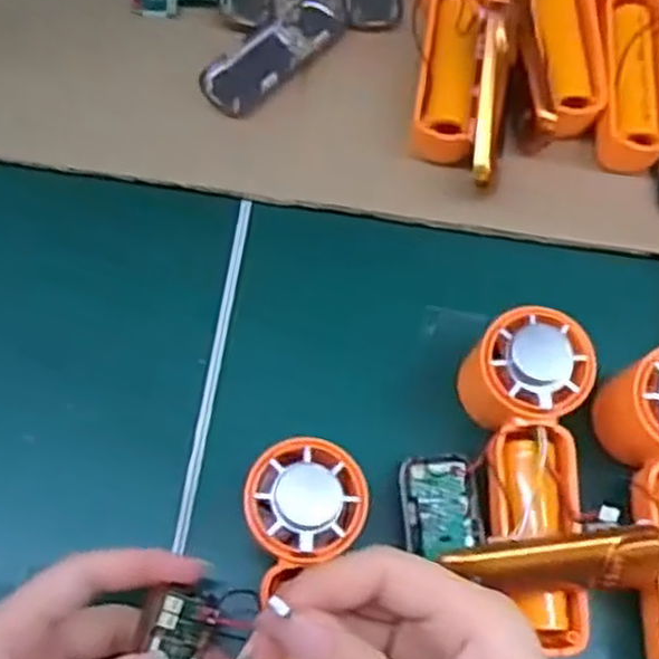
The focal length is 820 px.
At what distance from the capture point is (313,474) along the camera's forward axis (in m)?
0.290

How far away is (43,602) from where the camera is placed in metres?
0.262

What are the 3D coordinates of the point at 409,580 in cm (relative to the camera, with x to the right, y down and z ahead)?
(2.4, 7.7, 24.9)

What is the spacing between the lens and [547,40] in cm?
40.2

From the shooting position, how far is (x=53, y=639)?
0.890 feet

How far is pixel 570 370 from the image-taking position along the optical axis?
32.1 cm

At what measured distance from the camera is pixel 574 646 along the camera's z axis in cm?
30.2

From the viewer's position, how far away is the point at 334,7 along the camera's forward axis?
42.6 cm

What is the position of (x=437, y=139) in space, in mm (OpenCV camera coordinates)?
(47, -85, 379)

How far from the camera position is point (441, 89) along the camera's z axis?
38.3 centimetres

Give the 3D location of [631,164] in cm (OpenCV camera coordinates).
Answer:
(13.8, -7.5, 39.4)

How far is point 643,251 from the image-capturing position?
0.389m
